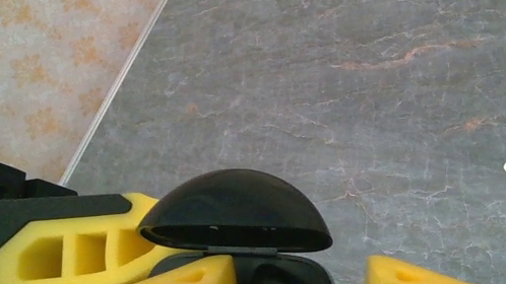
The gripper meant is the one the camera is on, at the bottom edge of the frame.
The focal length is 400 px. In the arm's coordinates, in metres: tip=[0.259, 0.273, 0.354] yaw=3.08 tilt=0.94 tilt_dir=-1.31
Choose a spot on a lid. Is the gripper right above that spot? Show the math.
Lid: at (227, 207)
Going straight down, the gripper lands at: (308, 275)
Gap right in the picture ≈ -0.011 m
Gap up in the picture ≈ 0.014 m
Picture right, in the arm's axes = (cos(yaw), sin(yaw)) = (cos(3.08), sin(3.08)) = (-0.998, 0.062)
Picture up, in the arm's axes = (-sin(yaw), cos(yaw)) = (-0.062, -0.998)
Move = gap right * picture right + gap up * picture up = -0.011 * (-0.998, 0.062) + 0.014 * (-0.062, -0.998) = (0.010, -0.015) m
Goal = tip + move = (0.259, 0.273) + (0.010, -0.015) = (0.269, 0.258) m
Length of the move = sqrt(0.010^2 + (-0.015)^2) = 0.018 m
Lined up (within 0.02 m)? 0.018 < 0.02, so yes
